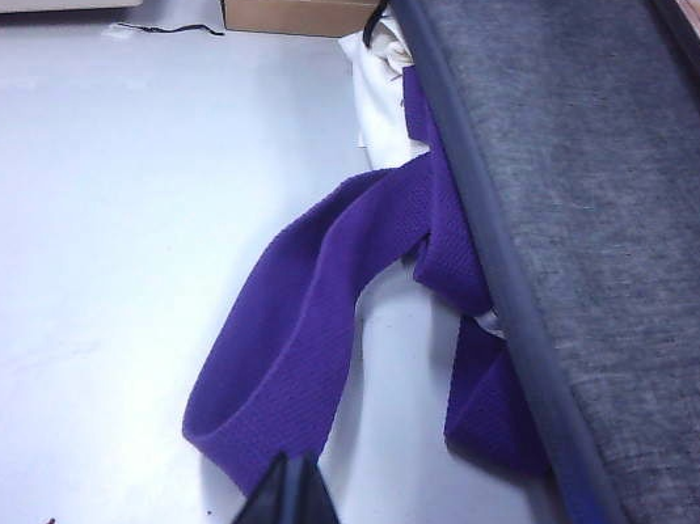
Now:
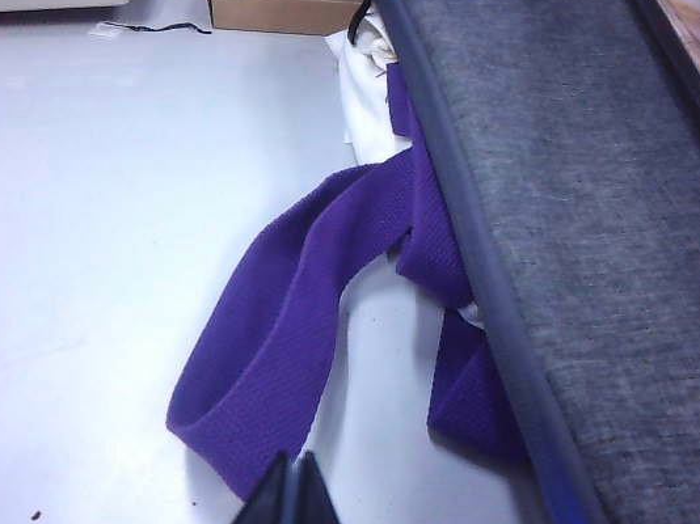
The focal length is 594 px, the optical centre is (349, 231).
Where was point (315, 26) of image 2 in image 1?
[328, 28]
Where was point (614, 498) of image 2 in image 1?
[641, 516]
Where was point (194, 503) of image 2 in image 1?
[210, 512]
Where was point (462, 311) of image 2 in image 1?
[479, 319]
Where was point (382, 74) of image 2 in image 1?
[397, 77]
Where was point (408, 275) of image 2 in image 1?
[426, 283]
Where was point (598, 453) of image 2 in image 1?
[625, 470]
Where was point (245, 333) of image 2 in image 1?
[260, 338]
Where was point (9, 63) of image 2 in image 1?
[23, 64]
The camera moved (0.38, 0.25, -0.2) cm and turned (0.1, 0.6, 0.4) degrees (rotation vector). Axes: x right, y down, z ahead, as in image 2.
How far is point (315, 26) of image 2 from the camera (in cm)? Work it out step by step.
Same point in image 1: (328, 28)
Lens distortion: small
Corrected for the turn = (328, 28) rotated by (-0.1, -0.6, -0.4) degrees = (320, 29)
Disparity in x = 320 - 315 = 5 px, too small to triangulate
Depth ≈ 46.0 cm
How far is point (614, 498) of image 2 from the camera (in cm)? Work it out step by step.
Same point in image 1: (641, 516)
Lens distortion: small
Corrected for the turn = (641, 516) rotated by (-0.1, -0.6, -0.4) degrees = (636, 514)
Disparity in x = 636 - 614 = 22 px
Pixels from centre = 636 - 349 = 287 px
Depth = (focal length × move right - pixels from centre × move ahead) / disparity = (594 × 0.38 - 287 × (-0.2)) / 22 = (225.72 - (-57.4)) / 22 = 283.12 / 22 = 12.9 cm
